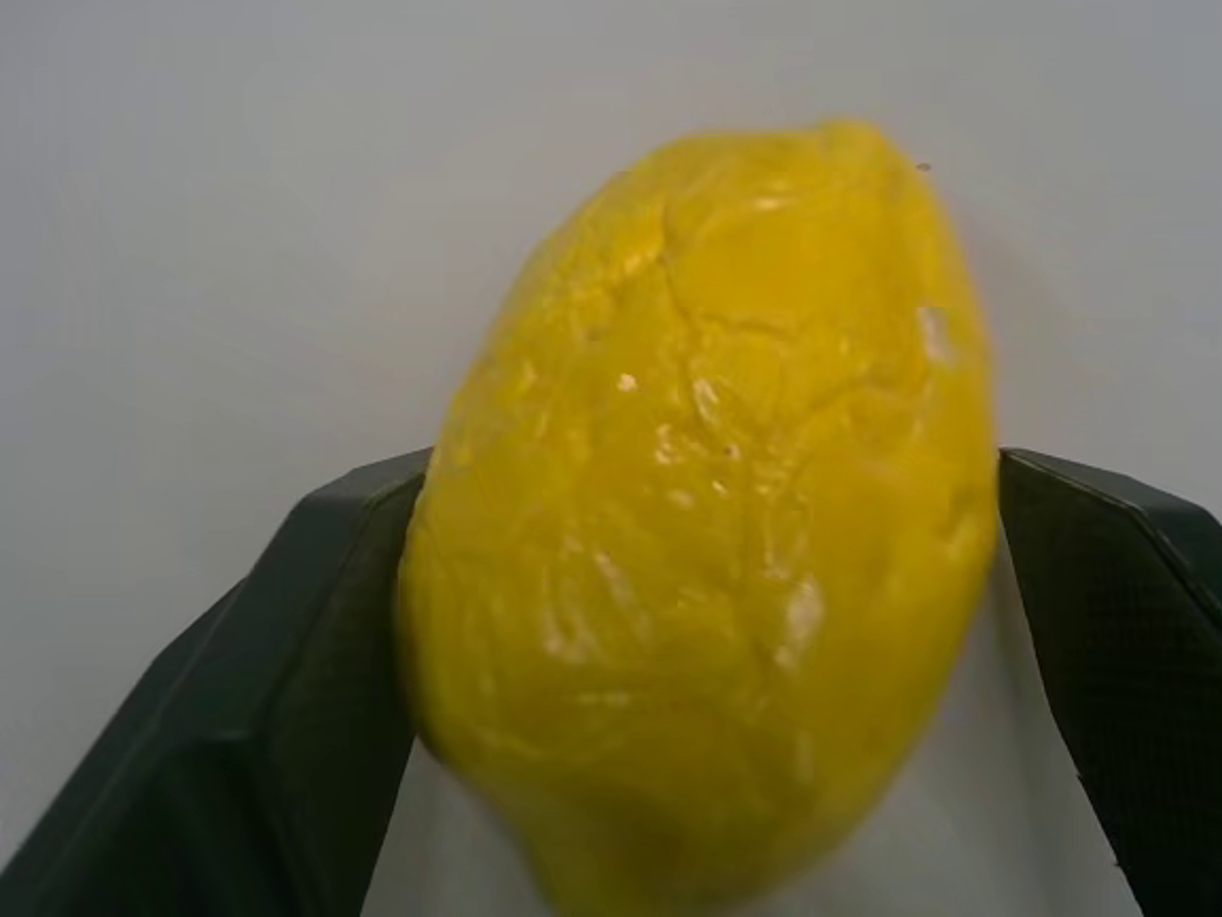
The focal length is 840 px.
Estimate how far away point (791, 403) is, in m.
0.064
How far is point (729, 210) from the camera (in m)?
0.070
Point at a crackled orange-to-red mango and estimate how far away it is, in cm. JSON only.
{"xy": [704, 530], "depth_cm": 6.0}
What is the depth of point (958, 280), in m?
0.080
